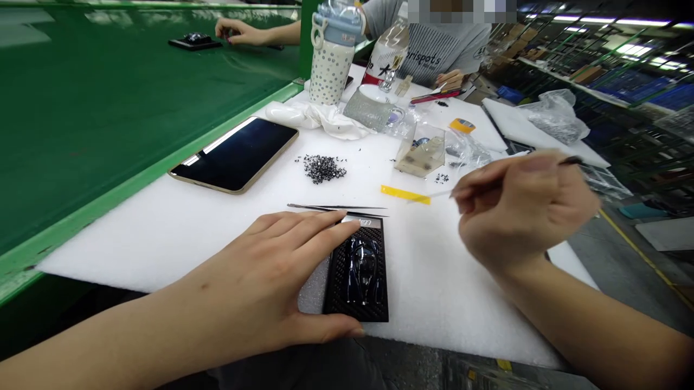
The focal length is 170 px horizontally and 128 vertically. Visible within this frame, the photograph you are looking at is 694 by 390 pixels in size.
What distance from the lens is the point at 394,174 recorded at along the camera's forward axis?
11.02 inches

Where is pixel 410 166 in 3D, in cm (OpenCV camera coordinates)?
(11.3, -6.1, 27.5)

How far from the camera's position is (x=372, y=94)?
0.299m

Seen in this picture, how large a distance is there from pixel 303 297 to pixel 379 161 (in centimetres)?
25.7

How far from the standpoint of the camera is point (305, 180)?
8.76 inches

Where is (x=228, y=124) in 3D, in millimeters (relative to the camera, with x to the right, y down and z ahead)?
(-180, -148, 270)

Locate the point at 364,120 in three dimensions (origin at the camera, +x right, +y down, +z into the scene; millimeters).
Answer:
(46, -193, 334)

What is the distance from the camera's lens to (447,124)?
0.464 metres

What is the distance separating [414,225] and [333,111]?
29.7 cm

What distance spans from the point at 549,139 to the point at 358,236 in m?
0.942

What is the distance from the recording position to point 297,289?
11.4 centimetres

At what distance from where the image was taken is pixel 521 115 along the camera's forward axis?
0.696 metres

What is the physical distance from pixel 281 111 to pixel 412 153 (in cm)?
23.4

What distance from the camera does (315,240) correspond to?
12.9cm

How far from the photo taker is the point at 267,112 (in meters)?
0.276

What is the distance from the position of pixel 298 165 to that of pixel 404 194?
165 mm

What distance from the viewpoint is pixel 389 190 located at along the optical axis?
0.252 m
